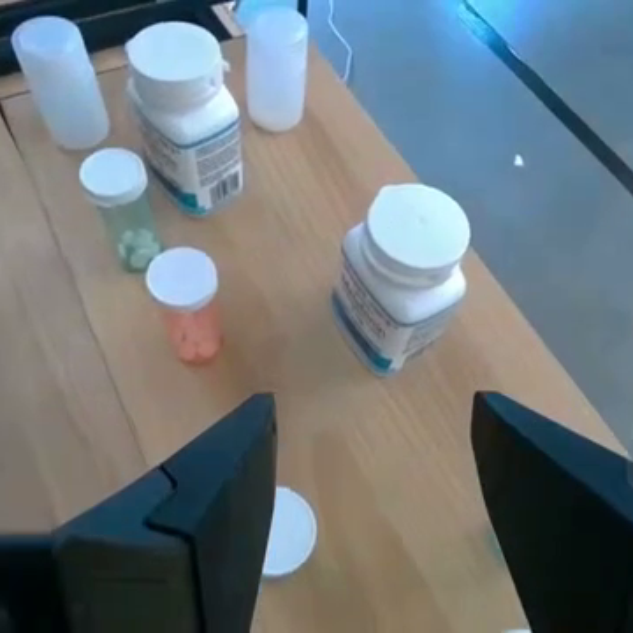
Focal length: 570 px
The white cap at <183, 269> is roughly 0.026m across.
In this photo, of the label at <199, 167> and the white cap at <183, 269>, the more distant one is the label.
